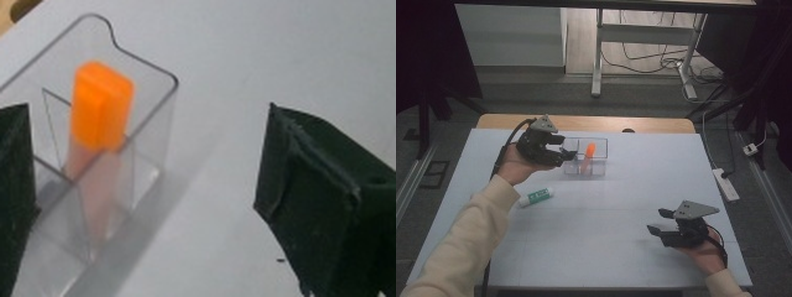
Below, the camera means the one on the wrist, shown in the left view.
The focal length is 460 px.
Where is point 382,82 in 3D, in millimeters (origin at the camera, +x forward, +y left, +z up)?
(381, -137, 49)

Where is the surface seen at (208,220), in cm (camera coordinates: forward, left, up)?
(29.0, -0.6, -4.6)

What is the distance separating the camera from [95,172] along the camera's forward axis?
19.0 centimetres

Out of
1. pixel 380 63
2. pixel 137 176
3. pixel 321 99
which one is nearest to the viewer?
pixel 137 176

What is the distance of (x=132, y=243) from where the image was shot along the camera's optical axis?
0.274m

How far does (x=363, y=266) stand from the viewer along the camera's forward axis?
0.088 meters

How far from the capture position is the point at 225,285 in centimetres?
26.7

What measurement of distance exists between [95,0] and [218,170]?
0.199 metres

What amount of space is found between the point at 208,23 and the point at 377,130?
0.517ft

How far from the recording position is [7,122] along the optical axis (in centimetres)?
9.7

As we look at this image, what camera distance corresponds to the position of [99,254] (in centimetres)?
26.6

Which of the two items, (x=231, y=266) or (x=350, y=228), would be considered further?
(x=231, y=266)

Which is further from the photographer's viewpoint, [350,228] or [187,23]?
[187,23]

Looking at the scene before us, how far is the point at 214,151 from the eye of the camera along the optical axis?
12.70 inches

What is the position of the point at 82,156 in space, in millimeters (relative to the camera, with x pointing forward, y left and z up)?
(212, 55, -3)

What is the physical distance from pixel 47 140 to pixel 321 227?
0.197m

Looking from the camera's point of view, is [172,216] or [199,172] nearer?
[172,216]

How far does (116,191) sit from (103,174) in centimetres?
3.2

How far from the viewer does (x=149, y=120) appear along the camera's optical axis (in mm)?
222

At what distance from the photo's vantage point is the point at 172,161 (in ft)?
1.027

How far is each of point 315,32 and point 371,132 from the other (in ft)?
0.346

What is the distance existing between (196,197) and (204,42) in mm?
146

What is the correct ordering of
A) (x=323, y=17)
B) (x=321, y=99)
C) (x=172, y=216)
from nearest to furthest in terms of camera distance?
1. (x=172, y=216)
2. (x=321, y=99)
3. (x=323, y=17)
